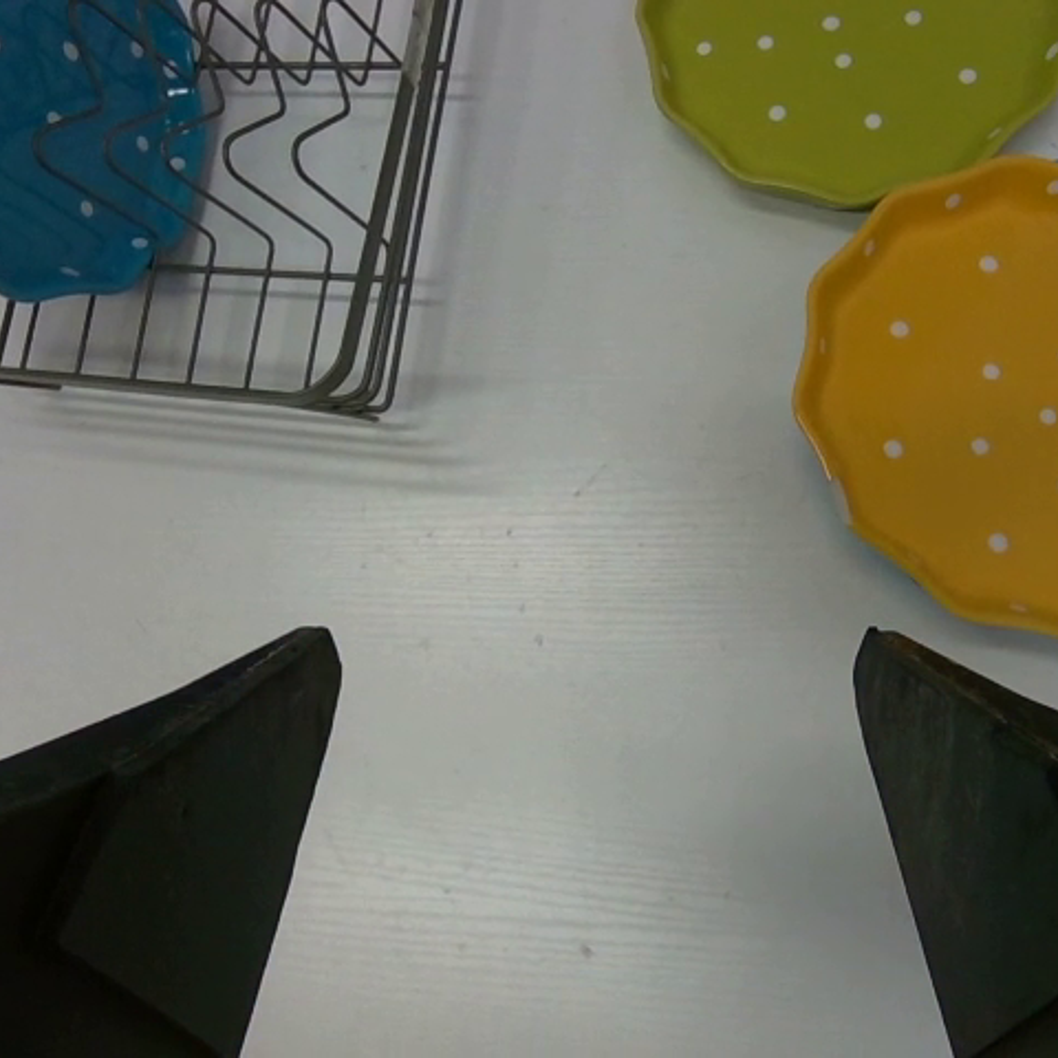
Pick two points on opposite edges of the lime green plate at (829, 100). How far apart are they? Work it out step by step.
Physical size ≈ 16.7 cm
Edge pixels: (660, 103), (1048, 103)
Apparent size = 1048 − 660 = 388 px
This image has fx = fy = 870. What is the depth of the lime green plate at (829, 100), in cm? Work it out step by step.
Distance from the camera = focal length × physical size ÷ apparent size = 870 × 16.7 ÷ 388 = 37.4 cm
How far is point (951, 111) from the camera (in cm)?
38.2
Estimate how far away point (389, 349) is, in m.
0.414
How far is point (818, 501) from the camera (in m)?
0.375
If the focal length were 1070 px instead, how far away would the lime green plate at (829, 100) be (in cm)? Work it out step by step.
Distance from the camera = focal length × physical size ÷ apparent size = 1070 × 16.7 ÷ 388 = 46.1 cm
